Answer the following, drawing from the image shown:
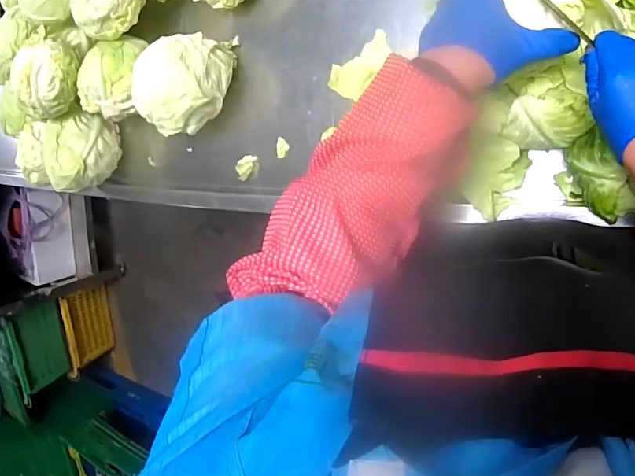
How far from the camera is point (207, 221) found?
1.55 m

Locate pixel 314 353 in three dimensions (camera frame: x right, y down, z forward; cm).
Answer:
(-0.3, 6.1, 25.4)

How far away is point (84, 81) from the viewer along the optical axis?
58.8 cm

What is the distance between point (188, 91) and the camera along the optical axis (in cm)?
52.8

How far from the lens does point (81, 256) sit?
1669 millimetres

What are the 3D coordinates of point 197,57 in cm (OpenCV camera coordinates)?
(-15.0, -20.0, 52.8)

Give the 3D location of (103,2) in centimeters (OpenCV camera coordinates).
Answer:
(-28.9, -27.1, 51.7)

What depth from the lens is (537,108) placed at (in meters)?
0.39

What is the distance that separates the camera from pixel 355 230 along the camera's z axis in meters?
0.35

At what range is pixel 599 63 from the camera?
314 mm

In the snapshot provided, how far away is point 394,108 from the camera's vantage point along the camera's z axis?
0.33 metres

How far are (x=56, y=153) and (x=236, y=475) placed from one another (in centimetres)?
60.1

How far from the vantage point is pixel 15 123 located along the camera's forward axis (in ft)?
2.38
